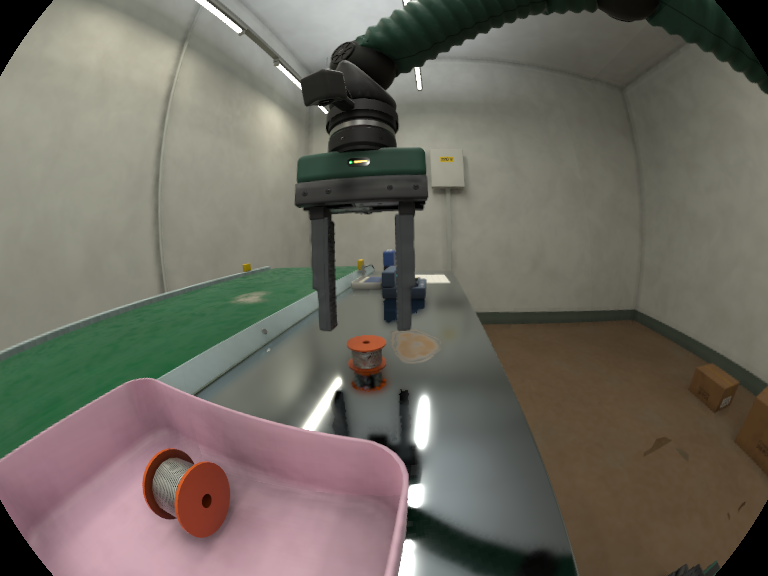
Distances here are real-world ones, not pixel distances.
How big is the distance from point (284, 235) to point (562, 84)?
3.174 metres

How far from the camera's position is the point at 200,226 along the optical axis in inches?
45.59

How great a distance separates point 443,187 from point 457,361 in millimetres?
2170

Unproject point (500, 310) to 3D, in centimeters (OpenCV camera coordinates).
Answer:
(110.1, 21.3, 232.8)

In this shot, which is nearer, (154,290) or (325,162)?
(325,162)

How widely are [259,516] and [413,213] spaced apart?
225 mm

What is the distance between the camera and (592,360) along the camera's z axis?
56.37 inches

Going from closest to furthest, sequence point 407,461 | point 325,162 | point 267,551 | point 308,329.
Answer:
point 267,551 → point 407,461 → point 325,162 → point 308,329

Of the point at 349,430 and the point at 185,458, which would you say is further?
the point at 349,430

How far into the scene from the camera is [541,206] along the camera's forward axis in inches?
81.19

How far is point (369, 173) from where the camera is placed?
0.658 ft

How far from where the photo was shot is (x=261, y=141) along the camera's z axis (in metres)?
1.595

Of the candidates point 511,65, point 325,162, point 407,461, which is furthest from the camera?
point 511,65

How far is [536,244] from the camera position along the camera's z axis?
2143 millimetres

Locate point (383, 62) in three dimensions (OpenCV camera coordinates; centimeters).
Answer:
(0.0, -22.1, 19.3)

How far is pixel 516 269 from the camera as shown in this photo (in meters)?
2.226

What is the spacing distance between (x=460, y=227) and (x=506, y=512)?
2.346m

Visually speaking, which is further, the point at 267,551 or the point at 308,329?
the point at 308,329

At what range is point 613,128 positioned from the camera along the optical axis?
1.682m

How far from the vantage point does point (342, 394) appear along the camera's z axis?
19.0 centimetres

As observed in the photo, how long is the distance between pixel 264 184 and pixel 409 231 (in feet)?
6.215

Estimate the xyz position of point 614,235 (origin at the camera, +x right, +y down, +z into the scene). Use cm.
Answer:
(235.8, -53.7, 194.1)

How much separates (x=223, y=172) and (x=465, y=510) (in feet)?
5.730
